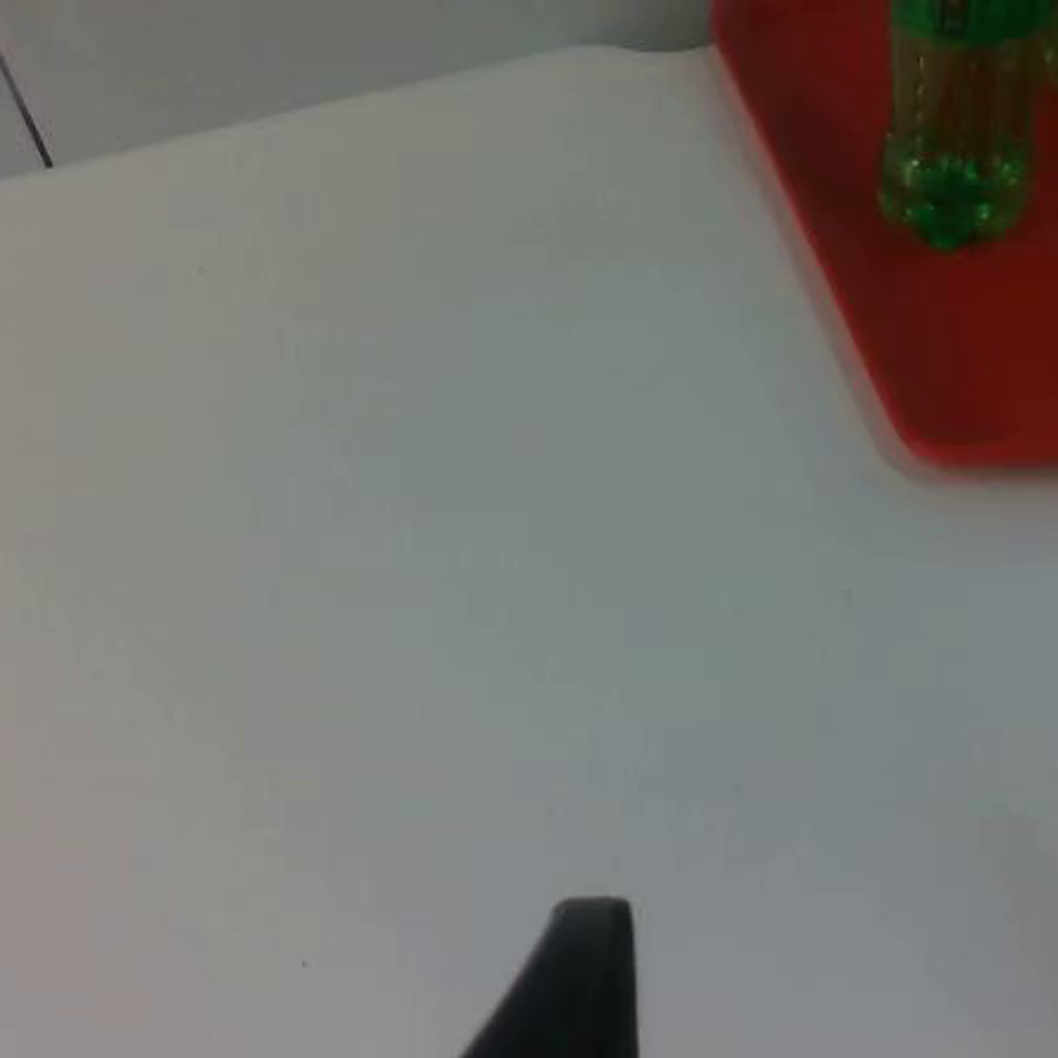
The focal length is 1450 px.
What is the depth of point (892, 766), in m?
0.462
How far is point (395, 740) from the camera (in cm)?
48.0
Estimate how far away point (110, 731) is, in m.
0.491
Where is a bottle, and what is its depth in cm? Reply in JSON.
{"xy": [956, 160], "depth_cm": 58.8}
